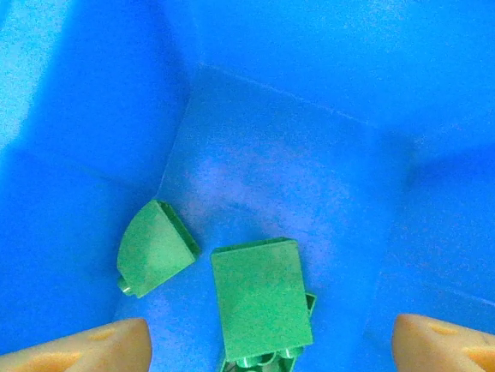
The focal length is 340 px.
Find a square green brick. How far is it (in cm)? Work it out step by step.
Position in the image: (259, 278)
Edge pixels: (252, 243), (269, 351)
Apparent size = √((269 - 252)² + (351 - 243)²) = 109 px
True size ≈ 3.8 cm
Distance = focal length · true size / apparent size = 340 · 3.8 / 109 = 11.9 cm
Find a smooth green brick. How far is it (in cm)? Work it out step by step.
Position in the image: (158, 248)
Edge pixels: (129, 224), (167, 279)
Apparent size = √((167 - 129)² + (279 - 224)²) = 67 px
True size ≈ 2.7 cm
Distance = focal length · true size / apparent size = 340 · 2.7 / 67 = 13.7 cm
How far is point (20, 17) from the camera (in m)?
0.066
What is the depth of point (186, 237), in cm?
15.2
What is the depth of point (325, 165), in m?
0.178
